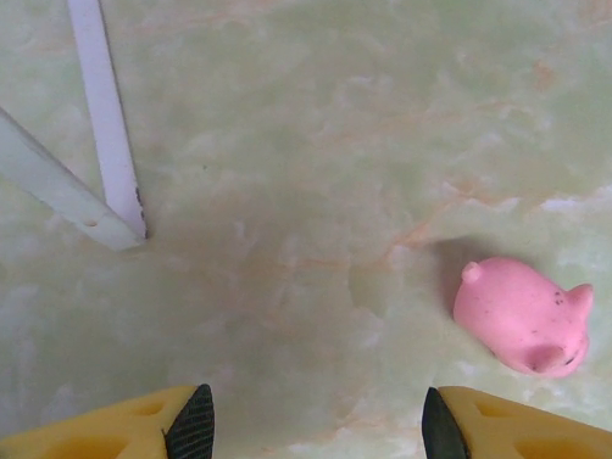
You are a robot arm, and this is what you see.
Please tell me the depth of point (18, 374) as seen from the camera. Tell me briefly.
Around 6.3 inches.
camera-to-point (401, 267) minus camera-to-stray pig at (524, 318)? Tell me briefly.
By about 1.1 inches.
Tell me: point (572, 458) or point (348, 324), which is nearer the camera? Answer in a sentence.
It looks like point (572, 458) is nearer.
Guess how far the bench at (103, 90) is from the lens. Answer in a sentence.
I'd estimate 7.4 inches.
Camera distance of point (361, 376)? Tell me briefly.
Around 6.5 inches.
